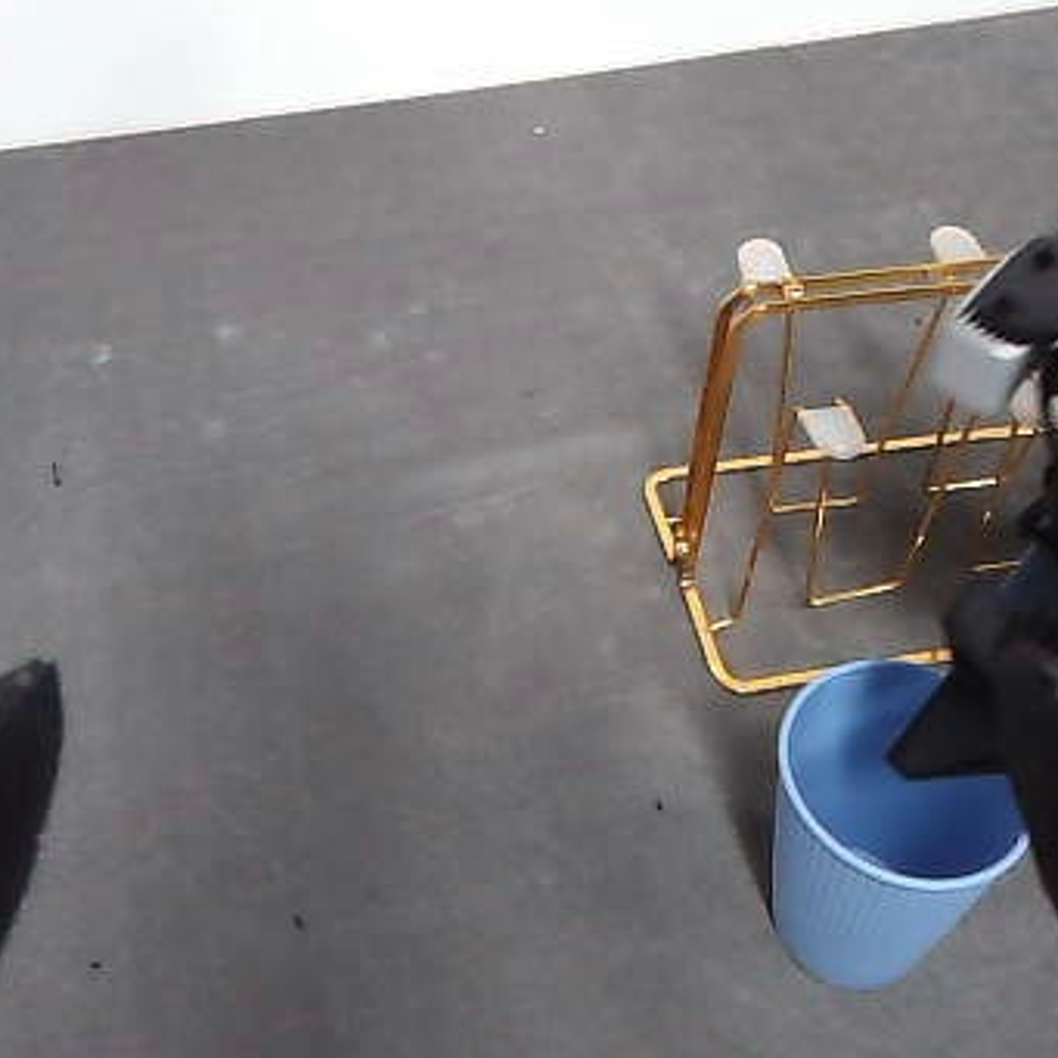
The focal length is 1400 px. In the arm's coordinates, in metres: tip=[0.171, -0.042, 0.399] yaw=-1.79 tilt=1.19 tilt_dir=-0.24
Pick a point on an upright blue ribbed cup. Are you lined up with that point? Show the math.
Upright blue ribbed cup: at (892, 833)
Where the gripper would land, going straight down: below the image
Gap right in the image ≈ 0.150 m
Gap up in the image ≈ 0.201 m
Image right, in the arm's axes = (cos(yaw), sin(yaw)) = (cos(-1.79), sin(-1.79)) = (-0.217, -0.976)
Image up, in the arm's axes = (-sin(yaw), cos(yaw)) = (0.976, -0.217)
Move = gap right × image right + gap up × image up = 0.150 × (-0.217, -0.976) + 0.201 × (0.976, -0.217) = (0.164, -0.190) m
New position = tip + move = (0.171, -0.042) + (0.164, -0.190) = (0.335, -0.232) m
Distance to move = √(0.164² + (-0.190)²) = 0.251 m
Lined up (within 0.02 m)? 0.251 ≥ 0.02, so no
